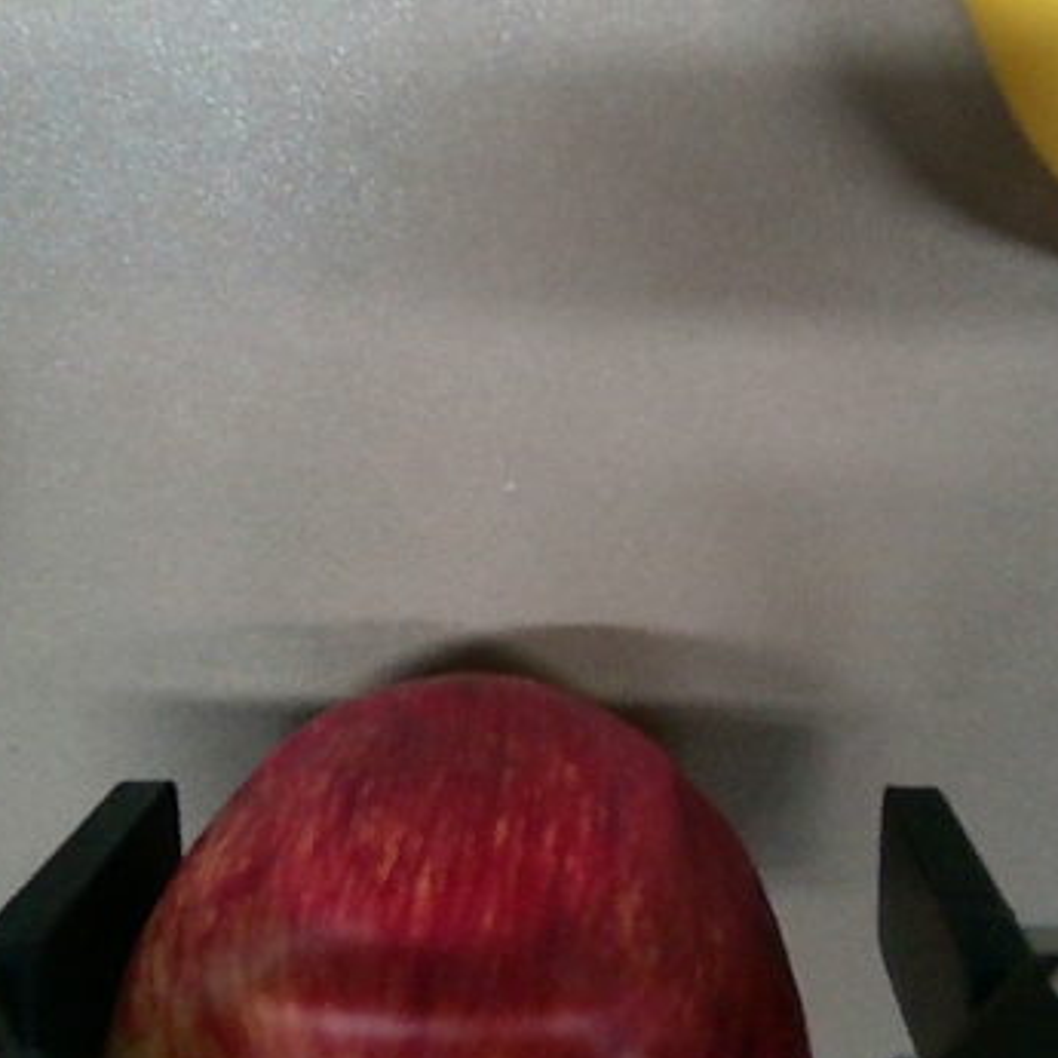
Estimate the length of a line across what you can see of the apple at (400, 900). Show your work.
Real size: about 6.2 cm
Edge pixels: (161, 900), (765, 900)
Apparent size = 765 - 161 = 604 px
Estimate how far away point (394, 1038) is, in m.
0.101
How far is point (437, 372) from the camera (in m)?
0.150
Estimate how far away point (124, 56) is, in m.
0.143
